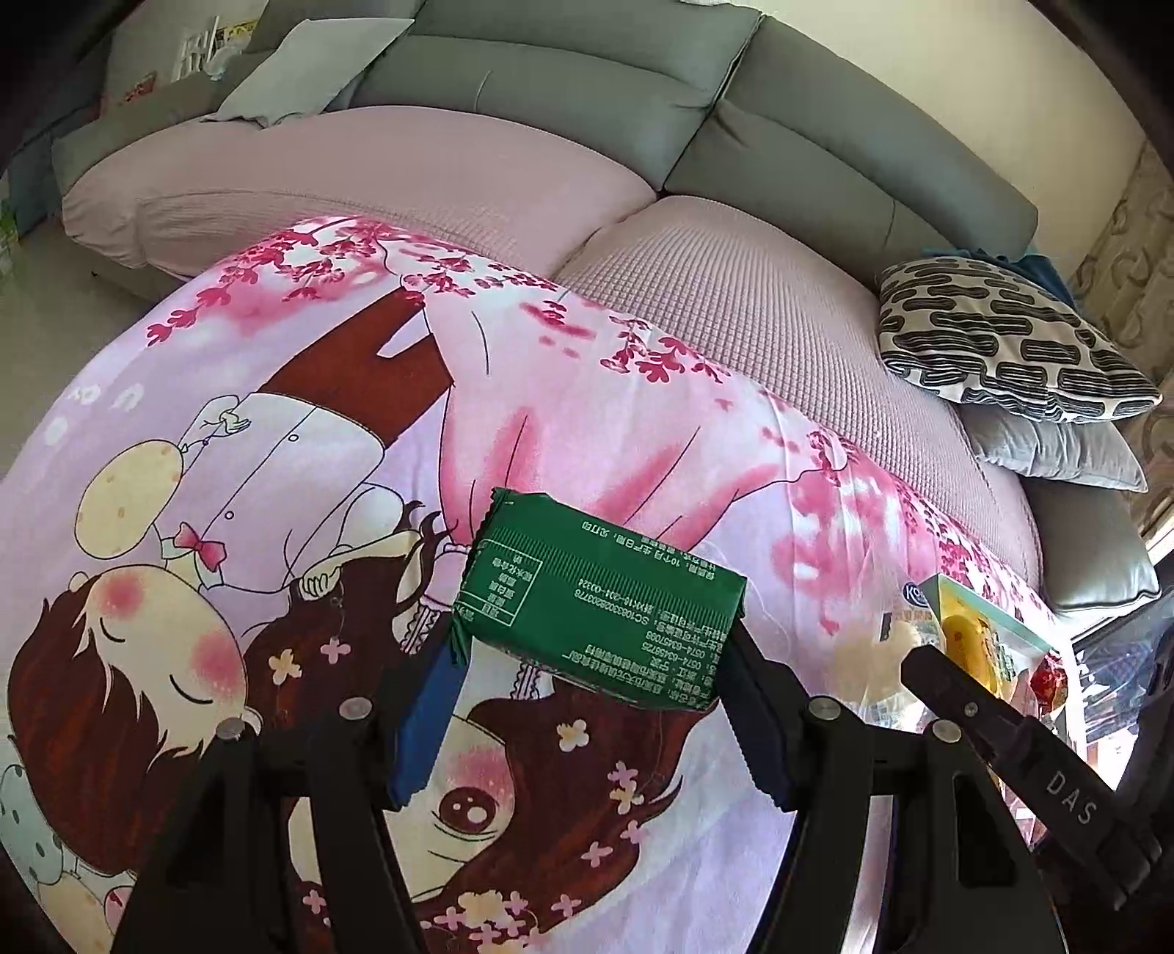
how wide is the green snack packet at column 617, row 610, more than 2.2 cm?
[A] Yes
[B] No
A

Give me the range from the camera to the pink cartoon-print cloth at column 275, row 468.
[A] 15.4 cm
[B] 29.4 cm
A

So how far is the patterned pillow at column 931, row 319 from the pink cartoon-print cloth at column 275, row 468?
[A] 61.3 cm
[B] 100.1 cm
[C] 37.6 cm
A

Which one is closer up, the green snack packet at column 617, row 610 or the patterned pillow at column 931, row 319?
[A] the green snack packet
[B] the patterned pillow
A

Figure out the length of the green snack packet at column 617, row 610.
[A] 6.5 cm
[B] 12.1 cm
A

